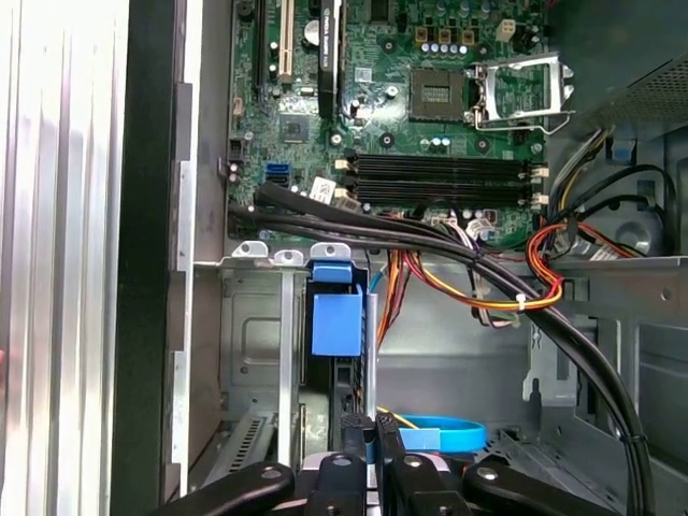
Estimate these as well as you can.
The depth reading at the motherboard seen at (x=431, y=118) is 0.327 metres.
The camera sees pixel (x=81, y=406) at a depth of 0.330 metres.
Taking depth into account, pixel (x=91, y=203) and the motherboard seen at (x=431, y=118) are 0.275 metres apart.
